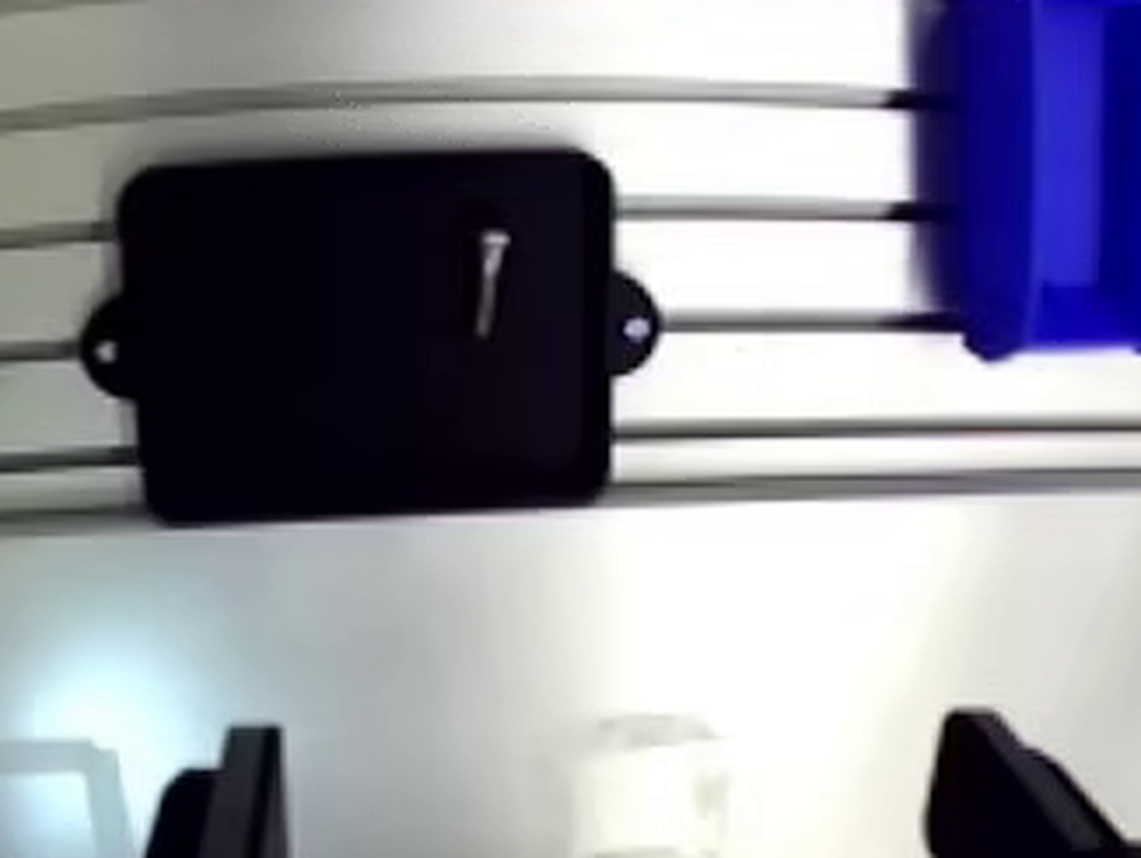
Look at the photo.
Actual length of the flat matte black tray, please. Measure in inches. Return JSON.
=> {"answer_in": 9.6}
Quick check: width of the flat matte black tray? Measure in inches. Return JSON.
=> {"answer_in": 6.0}
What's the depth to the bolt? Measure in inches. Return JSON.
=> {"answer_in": 21.0}
